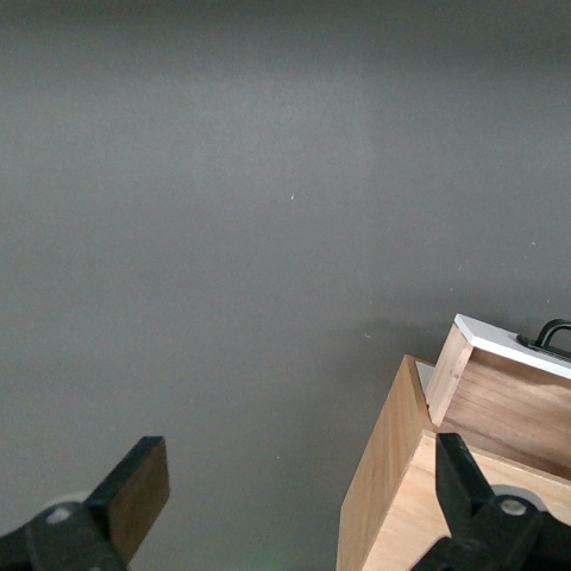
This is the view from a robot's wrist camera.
<question>If you want to line up with the handle near (551,327), is it a left or a right move? Reply in plain English.</question>
<answer>Pretty sure it's right.</answer>
<question>how far in front of the tool tip is the handle near (551,327), along the approach
Reply in plain English.</question>
<answer>Approx. 11 inches.</answer>
